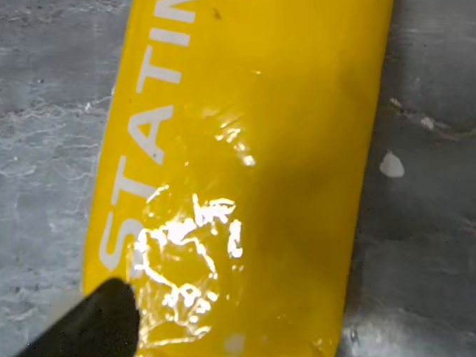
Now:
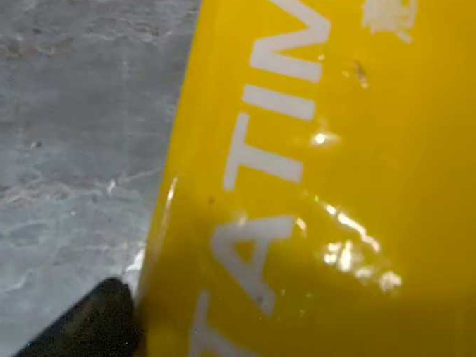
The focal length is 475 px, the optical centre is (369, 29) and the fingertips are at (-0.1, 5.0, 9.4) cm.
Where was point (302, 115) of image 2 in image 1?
[182, 44]
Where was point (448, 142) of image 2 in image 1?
[265, 56]
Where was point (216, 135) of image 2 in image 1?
[134, 60]
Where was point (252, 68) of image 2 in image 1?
[155, 17]
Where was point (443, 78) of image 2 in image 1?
[264, 19]
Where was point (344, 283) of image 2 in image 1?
[204, 145]
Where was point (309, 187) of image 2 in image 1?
[185, 87]
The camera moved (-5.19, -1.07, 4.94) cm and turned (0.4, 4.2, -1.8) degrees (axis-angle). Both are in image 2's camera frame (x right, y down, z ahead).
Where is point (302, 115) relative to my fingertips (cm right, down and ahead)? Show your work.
Match in image 1: (182, 44)
Lens distortion: small
Without the rotation = (182, 44) rotated by (-0.4, -4.2, 1.8) degrees = (140, 41)
Shift in x = 140 - 302 = -162 px
Pixels from centre = 140 - 369 = -229 px
Depth = (focal length × move right - pixels from centre × move ahead) / shift = (475 × (-5.19) - (-229) × 4.94) / (-162) = (-2465.25 - (-1131.26)) / (-162) = -1333.99 / (-162) = 8.2 cm
Right of the camera = (x - centre x) × depth / focal length = (302 - 369) × 8.2 / 475 = -1.2 cm
Down from the camera = (y - centre y) × depth / focal length = (115 - 29) × 8.2 / 475 = 1.5 cm
From the fingertips = (right, down, depth) - fingertips = (-1.2, 1.5, 8.2) - (-0.1, 5.0, 9.4) = (-1.1, -3.5, -1.2) cm
If I closed now, would that point be between the fingertips? no
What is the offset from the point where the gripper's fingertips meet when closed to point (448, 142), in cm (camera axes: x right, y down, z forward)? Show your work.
Match in image 1: (265, 56)
Lens distortion: small
Without the rotation = (265, 56) rotated by (-0.4, -4.2, 1.8) degrees = (227, 56)
Shift in x = 227 - 448 = -221 px
Pixels from centre = 227 - 369 = -142 px
Depth = (focal length × move right - pixels from centre × move ahead) / shift = (475 × (-5.19) - (-142) × 4.94) / (-221) = (-2465.25 - (-701.48)) / (-221) = -1763.77 / (-221) = 8.0 cm
Right of the camera = (x - centre x) × depth / focal length = (448 - 369) × 8.0 / 475 = 1.3 cm
Down from the camera = (y - centre y) × depth / focal length = (142 - 29) × 8.0 / 475 = 1.9 cm
From the fingertips = (right, down, depth) - fingertips = (1.3, 1.9, 8.0) - (-0.1, 5.0, 9.4) = (1.4, -3.1, -1.4) cm
If I closed now, would that point be between the fingertips? no
